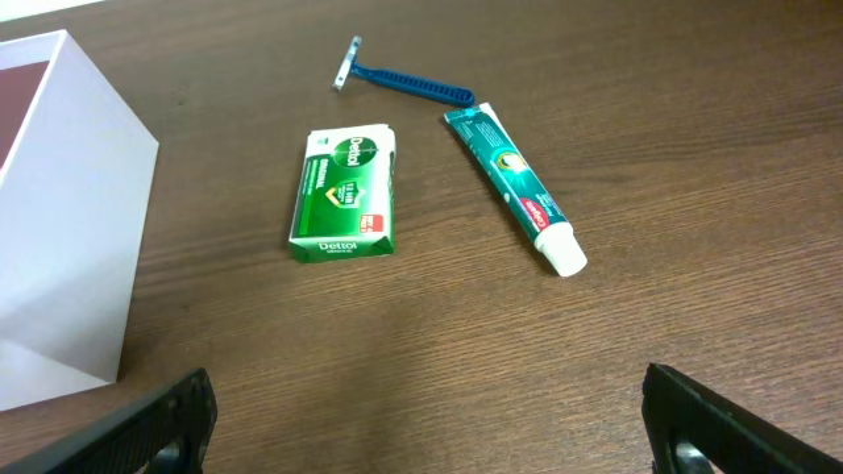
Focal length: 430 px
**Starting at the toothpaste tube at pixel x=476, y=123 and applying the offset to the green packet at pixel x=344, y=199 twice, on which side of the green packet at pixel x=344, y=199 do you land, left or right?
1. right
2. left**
2

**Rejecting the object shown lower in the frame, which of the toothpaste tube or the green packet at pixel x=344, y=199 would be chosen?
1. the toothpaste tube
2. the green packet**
1

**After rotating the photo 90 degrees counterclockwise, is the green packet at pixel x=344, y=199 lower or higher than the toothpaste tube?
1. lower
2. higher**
1

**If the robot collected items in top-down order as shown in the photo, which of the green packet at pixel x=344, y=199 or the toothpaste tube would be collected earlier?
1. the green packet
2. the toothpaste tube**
2

